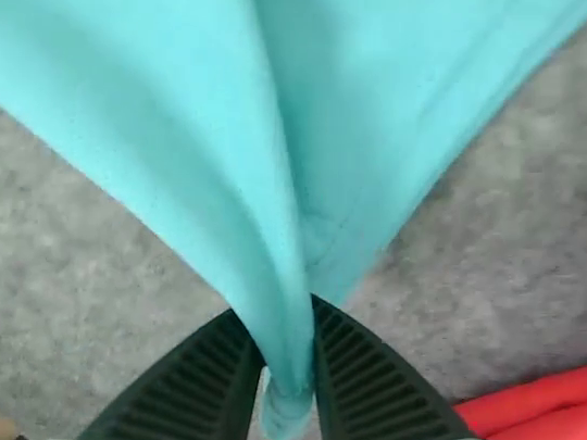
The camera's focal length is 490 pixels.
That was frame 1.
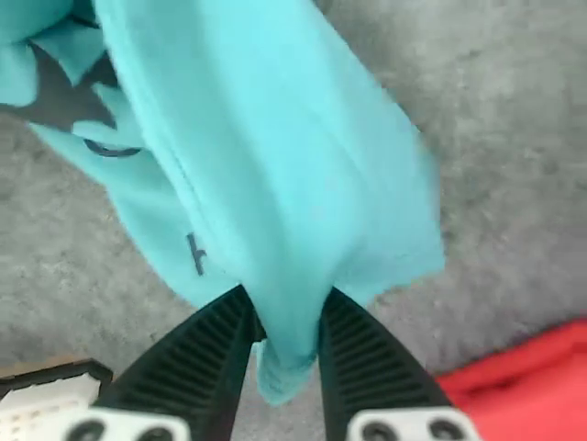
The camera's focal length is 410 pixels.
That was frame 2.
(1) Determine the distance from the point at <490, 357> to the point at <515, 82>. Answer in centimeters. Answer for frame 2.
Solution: 14.0
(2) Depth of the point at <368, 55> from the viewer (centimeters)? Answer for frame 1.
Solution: 13.6
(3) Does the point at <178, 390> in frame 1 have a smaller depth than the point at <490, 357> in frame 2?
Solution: yes
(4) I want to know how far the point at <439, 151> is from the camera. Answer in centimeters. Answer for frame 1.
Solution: 14.2
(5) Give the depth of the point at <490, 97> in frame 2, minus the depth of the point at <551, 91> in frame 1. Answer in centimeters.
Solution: 3.2
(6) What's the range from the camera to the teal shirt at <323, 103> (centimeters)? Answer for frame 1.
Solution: 14.2
